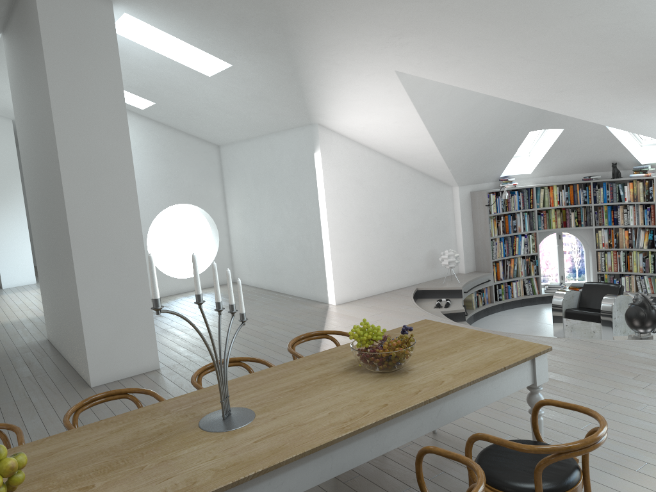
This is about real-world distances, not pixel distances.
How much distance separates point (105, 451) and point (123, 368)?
3644mm

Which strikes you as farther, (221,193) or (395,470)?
(221,193)

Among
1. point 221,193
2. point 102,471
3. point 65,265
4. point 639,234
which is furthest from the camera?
point 221,193

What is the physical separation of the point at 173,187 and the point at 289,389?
310 inches

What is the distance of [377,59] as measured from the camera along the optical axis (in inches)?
220

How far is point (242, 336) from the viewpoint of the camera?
7039 mm

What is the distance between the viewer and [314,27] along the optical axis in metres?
5.25

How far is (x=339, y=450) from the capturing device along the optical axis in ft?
7.98

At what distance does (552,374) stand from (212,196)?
733cm

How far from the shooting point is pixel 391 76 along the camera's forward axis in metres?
5.89

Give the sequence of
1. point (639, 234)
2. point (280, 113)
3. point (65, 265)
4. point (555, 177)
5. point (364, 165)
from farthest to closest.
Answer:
point (555, 177) → point (639, 234) → point (364, 165) → point (280, 113) → point (65, 265)

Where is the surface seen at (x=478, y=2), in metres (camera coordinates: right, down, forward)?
(1.13, -1.70, 4.26)

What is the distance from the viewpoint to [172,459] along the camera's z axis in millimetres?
2326

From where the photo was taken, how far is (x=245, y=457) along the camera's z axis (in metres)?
2.29

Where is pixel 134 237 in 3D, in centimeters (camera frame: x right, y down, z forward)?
(-201, 9, 591)

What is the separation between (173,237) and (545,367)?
15.3 metres

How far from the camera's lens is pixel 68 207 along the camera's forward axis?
5542 millimetres

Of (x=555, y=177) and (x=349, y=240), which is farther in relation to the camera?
(x=555, y=177)

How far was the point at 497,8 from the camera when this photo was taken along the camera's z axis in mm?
4274

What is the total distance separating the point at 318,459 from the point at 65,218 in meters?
4.28

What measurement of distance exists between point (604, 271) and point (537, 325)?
6.14 ft

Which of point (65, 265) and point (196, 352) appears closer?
point (65, 265)

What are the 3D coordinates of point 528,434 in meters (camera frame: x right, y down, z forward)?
(1.37, 1.40, 3.88)
